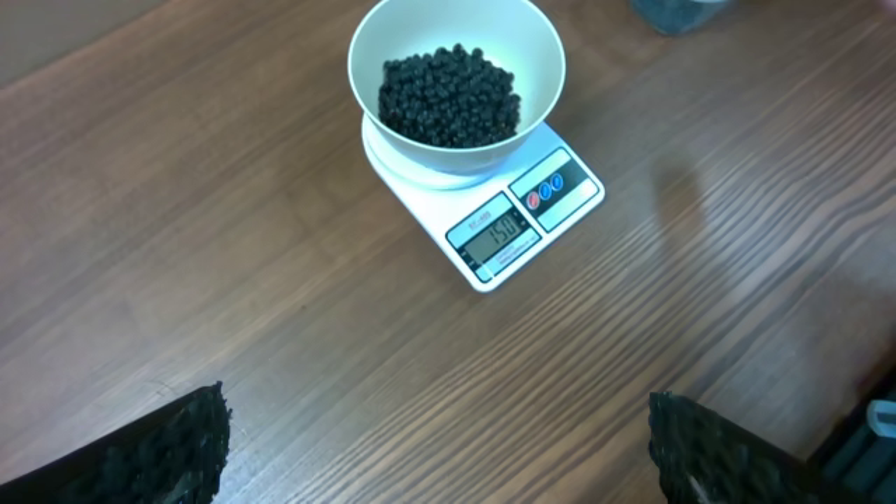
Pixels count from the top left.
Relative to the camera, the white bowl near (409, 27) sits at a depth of 39.1 cm.
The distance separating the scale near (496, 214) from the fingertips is 30.9 cm.
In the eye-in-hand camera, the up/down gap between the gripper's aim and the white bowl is 7.6 cm up.
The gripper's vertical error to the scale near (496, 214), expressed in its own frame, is 7.1 cm down.
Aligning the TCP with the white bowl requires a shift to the left.
